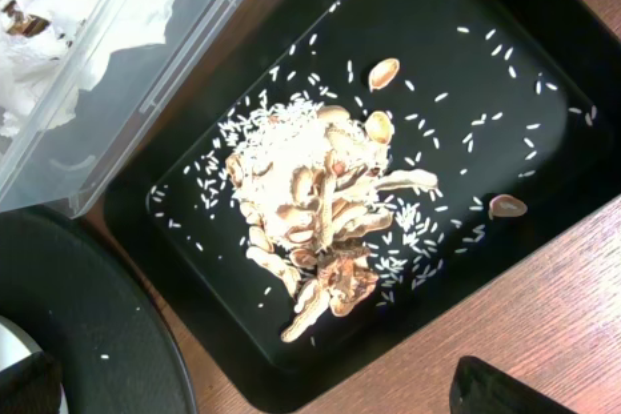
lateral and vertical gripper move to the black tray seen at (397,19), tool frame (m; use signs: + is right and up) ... (+0.08, +0.07)
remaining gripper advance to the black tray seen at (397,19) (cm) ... 21
